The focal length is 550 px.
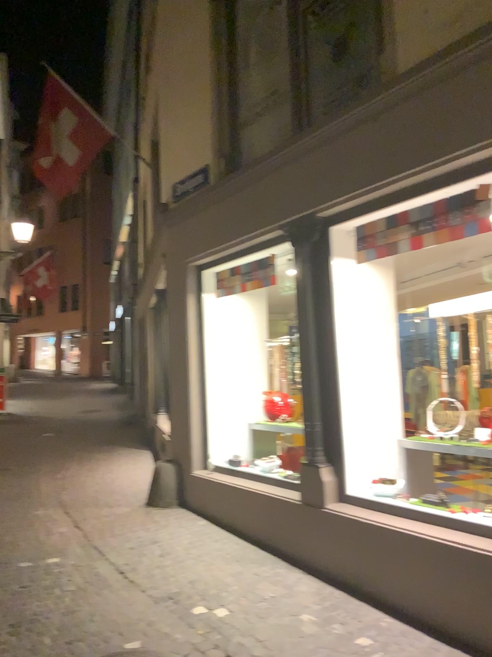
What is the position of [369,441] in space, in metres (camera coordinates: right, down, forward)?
(1.00, 0.96, 4.38)

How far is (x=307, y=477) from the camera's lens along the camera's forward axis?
14.3 feet

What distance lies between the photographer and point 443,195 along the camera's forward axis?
3592mm

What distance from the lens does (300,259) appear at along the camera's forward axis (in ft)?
15.2

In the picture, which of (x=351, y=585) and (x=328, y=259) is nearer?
(x=351, y=585)

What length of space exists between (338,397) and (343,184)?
1.65 m

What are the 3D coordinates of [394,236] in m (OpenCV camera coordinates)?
(1.07, -0.61, 3.92)

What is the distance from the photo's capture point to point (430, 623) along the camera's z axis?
11.0 ft

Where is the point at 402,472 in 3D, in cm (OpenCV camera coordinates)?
(124, 119, 430)

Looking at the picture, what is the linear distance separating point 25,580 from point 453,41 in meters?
4.58

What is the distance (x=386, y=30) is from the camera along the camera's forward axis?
12.8 ft

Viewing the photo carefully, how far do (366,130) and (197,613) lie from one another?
3.44 meters

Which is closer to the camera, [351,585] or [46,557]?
[351,585]

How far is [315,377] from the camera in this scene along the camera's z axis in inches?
175

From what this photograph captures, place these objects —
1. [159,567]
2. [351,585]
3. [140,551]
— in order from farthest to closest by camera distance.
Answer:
[140,551] → [159,567] → [351,585]

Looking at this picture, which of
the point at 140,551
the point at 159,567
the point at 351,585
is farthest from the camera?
the point at 140,551

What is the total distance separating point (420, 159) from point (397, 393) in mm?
1970

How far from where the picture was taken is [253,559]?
4.37 meters

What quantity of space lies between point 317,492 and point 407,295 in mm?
1823

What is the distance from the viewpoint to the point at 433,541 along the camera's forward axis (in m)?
3.37

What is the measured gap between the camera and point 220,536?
4.93 meters

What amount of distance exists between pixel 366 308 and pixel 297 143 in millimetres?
1465

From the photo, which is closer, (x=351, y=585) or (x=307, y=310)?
(x=351, y=585)
